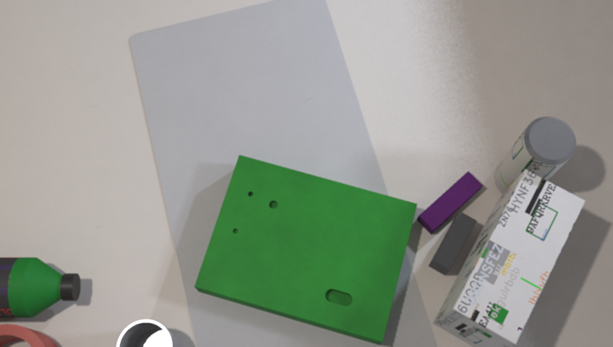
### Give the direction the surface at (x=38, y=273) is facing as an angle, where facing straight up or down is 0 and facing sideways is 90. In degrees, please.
42°

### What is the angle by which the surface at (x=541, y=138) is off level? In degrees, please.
0°

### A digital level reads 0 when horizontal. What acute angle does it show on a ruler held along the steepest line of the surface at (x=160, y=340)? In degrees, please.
0°

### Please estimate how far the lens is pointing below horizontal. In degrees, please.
72°

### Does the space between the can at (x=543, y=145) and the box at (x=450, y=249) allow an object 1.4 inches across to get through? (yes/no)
Yes

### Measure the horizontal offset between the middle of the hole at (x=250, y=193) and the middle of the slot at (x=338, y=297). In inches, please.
6.0 inches

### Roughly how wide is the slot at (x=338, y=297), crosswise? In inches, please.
0.6 inches

